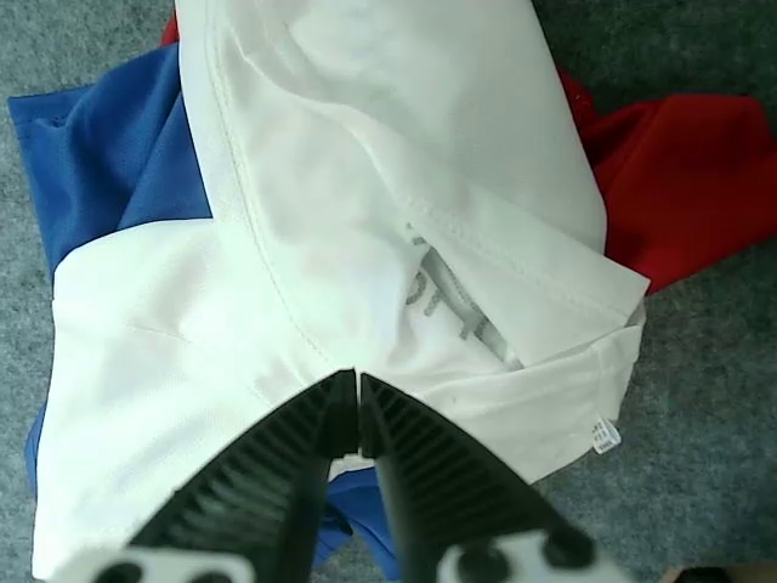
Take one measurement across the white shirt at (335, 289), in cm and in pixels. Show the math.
True size ≈ 20.7 cm
Edges: (55, 289), (644, 289)
Size in the image = 644 − 55 = 589 px
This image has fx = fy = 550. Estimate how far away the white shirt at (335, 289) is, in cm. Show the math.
Depth = focal length × true size ÷ size in the image = 550 × 20.7 ÷ 589 = 19.3 cm
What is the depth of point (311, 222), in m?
0.183
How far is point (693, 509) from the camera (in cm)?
22.9
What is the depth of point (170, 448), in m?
0.204
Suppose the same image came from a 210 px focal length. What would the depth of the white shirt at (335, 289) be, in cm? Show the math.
Depth = focal length × true size ÷ size in the image = 210 × 20.7 ÷ 589 = 7.4 cm
